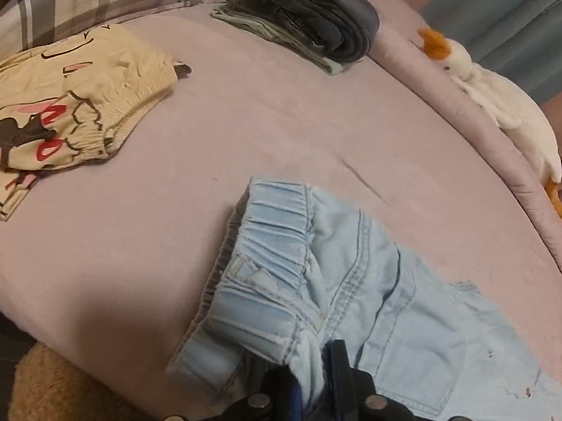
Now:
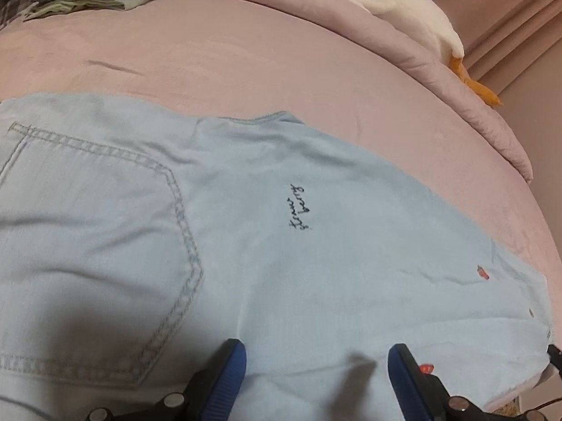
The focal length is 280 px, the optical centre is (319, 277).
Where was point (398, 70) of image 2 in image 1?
[510, 194]
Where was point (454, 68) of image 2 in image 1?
[549, 190]
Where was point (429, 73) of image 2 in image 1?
[531, 200]
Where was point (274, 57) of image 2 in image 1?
[450, 195]
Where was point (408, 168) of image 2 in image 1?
[508, 312]
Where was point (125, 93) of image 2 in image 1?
[383, 223]
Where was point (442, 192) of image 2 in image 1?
[521, 330]
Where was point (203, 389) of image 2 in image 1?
on the gripper
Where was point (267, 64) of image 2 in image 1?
[448, 206]
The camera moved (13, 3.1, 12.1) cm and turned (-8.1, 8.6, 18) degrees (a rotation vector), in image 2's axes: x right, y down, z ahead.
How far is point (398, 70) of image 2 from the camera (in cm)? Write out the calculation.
Match in image 1: (510, 194)
Lens distortion: too large to triangulate
Depth ≈ 46.7 cm
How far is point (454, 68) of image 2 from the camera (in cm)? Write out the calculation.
Match in image 1: (549, 190)
Lens distortion: too large to triangulate
Depth ≈ 60.1 cm
